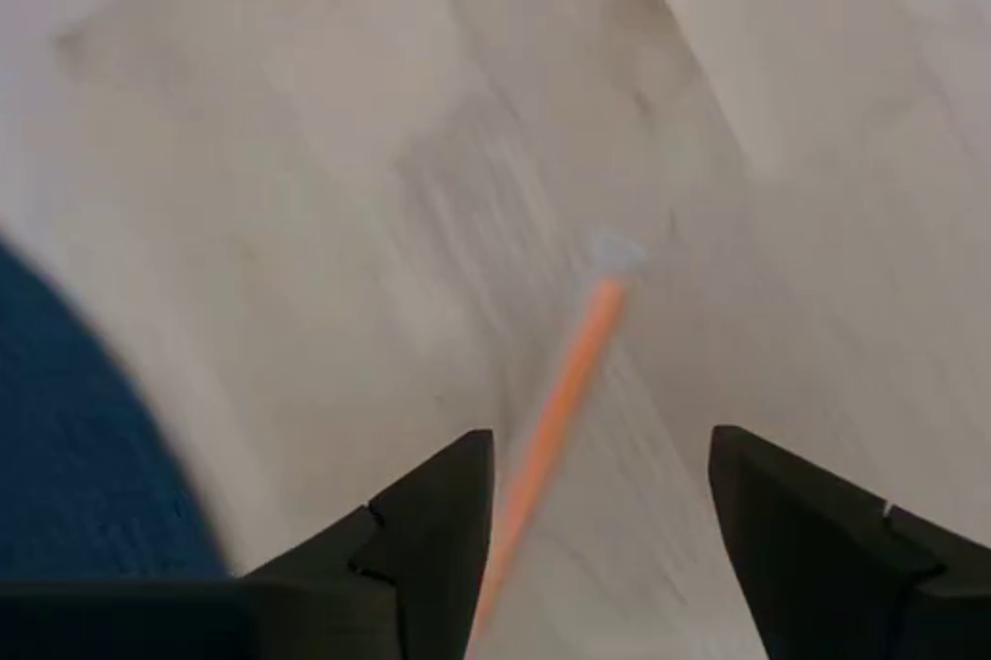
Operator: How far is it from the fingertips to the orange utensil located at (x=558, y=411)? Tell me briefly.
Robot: The orange utensil located at (x=558, y=411) lies roughly 4.0 centimeters from the fingertips.
